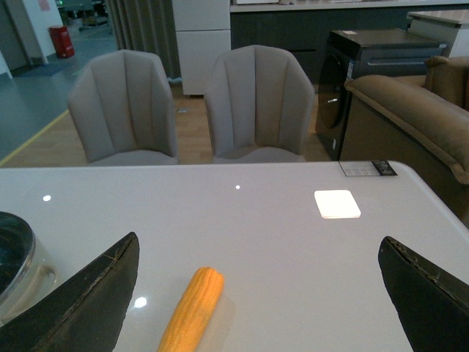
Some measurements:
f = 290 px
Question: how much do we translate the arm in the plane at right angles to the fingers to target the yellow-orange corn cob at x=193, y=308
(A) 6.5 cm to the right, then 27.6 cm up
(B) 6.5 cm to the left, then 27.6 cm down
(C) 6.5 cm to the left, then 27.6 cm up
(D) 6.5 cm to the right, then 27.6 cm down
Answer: (B)

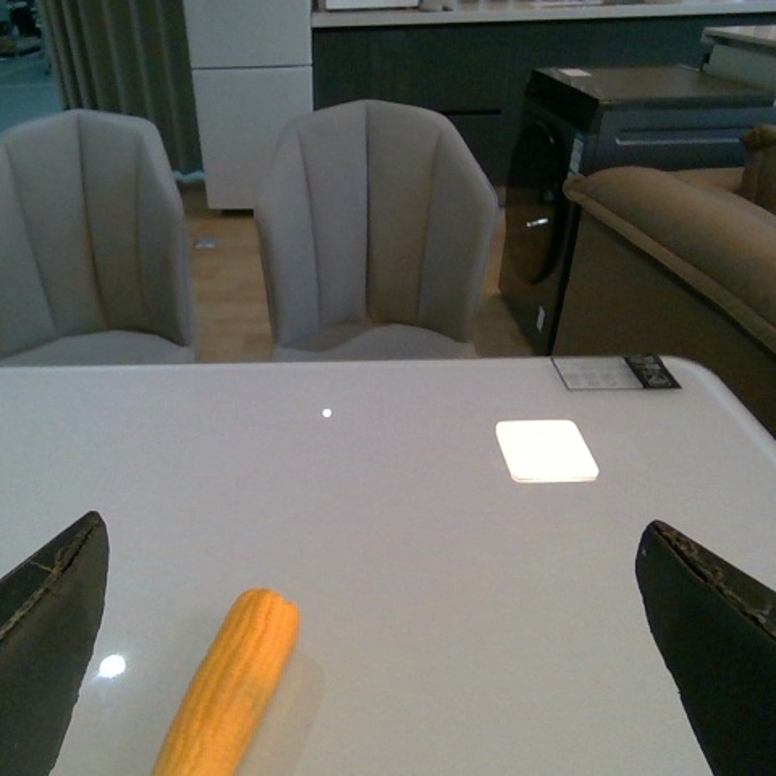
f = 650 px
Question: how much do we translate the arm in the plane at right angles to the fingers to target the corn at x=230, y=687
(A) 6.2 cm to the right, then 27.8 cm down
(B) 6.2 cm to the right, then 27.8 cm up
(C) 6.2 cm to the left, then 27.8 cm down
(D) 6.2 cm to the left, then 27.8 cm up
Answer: (C)

